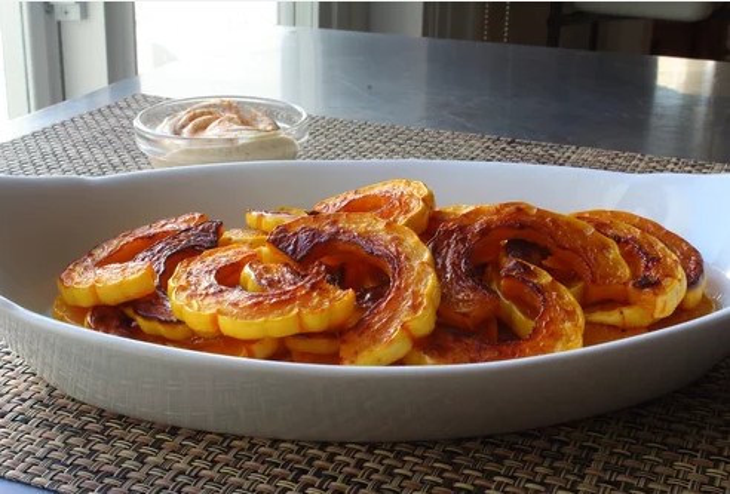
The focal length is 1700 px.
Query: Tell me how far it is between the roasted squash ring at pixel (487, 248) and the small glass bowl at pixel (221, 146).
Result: ~0.238 m
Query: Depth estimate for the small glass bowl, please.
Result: ~0.871 m
